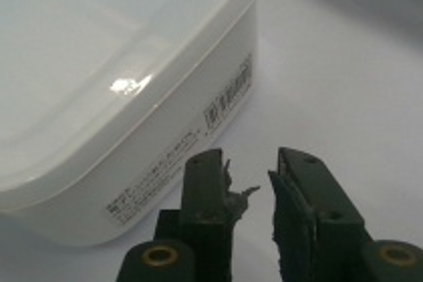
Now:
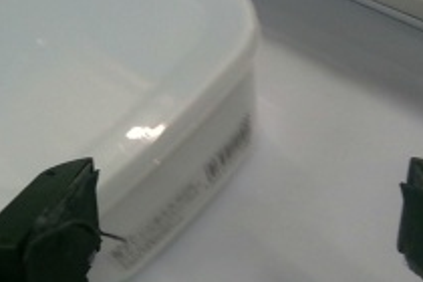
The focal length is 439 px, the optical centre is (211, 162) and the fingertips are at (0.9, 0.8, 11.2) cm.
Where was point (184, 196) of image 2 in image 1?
[183, 144]
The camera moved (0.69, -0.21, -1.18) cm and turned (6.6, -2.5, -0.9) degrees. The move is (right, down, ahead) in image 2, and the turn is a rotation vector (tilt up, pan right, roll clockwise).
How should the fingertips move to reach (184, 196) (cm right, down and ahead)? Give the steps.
In image 1: (183, 144)
Lens distortion: small
Corrected for the turn = (183, 144) rotated by (-6.6, 2.5, 0.9) degrees = (202, 194)
Disparity in x = 202 - 184 = 18 px
Pixels from centre = 202 - 211 = -9 px
Depth = (focal length × move right - pixels from centre × move ahead) / disparity = (439 × 0.69 - (-9) × (-1.18)) / 18 = (302.91 - 10.62) / 18 = 292.29 / 18 = 16.2 cm
Right of the camera = (x - centre x) × depth / focal length = (184 - 211) × 16.2 / 439 = -1.0 cm
Down from the camera = (y - centre y) × depth / focal length = (196 - 162) × 16.2 / 439 = 1.3 cm
From the fingertips = (right, down, depth) - fingertips = (-1.0, 1.3, 16.2) - (0.9, 0.8, 11.2) = (-1.9, 0.5, 5.0) cm
Between the fingers? no
